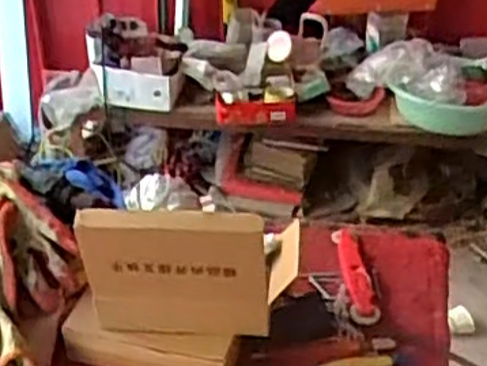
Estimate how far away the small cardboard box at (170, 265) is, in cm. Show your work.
Opposite edges: (84, 269), (267, 272)
Physical span ≈ 18.7 cm
Apparent span = √((267 - 84)² + (272 - 269)²) = 183 px
Focal length ≈ 820 px
Distance = focal length · physical span / apparent span = 820 · 18.7 / 183 = 83.8 cm
